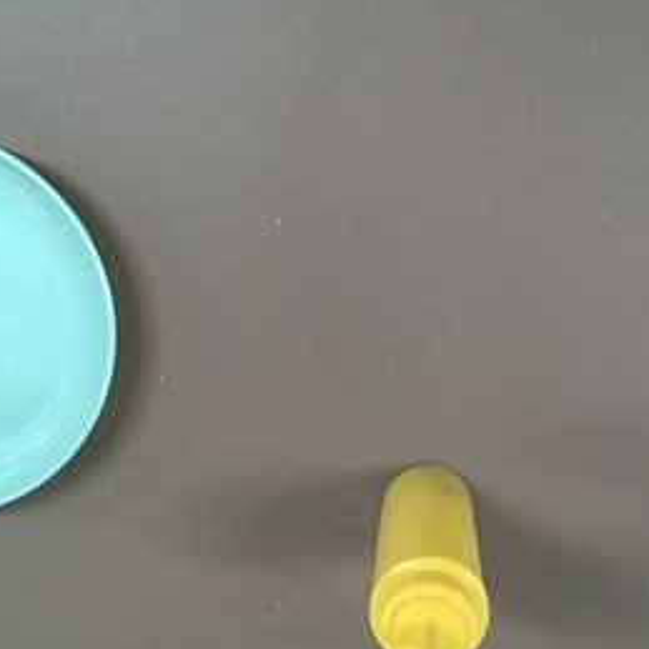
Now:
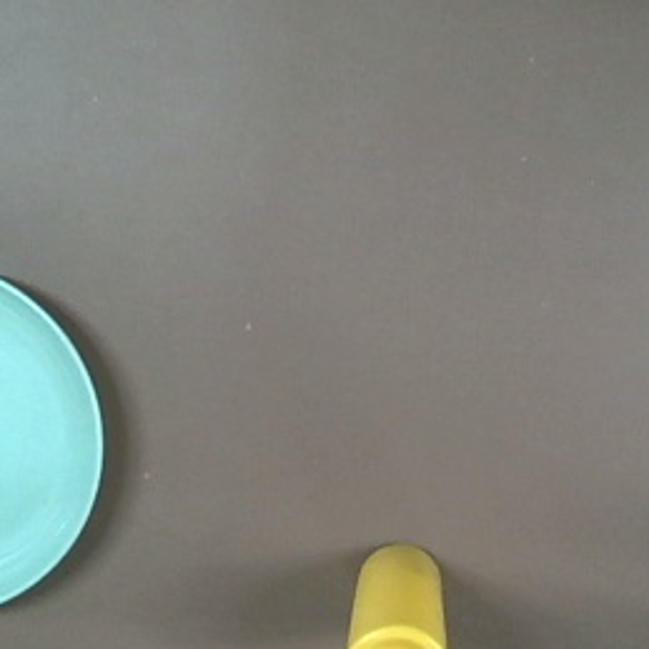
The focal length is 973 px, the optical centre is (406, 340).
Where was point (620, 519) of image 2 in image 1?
out of view
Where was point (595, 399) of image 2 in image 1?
out of view
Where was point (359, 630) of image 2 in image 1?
[389, 558]
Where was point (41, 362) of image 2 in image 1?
[51, 247]
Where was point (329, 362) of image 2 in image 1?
[365, 264]
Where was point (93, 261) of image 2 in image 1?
[111, 140]
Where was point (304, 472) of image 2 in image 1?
[332, 382]
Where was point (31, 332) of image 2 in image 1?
[41, 214]
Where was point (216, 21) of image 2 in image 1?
out of view
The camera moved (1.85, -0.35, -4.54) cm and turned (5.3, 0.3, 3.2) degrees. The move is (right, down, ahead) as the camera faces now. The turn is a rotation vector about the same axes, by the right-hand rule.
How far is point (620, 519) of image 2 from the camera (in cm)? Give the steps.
Same point in image 1: out of view, so can't triangulate
Estimated depth ≈ 55.0 cm
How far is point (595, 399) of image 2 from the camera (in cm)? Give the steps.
Same point in image 1: out of view, so can't triangulate
Estimated depth ≈ 54.5 cm
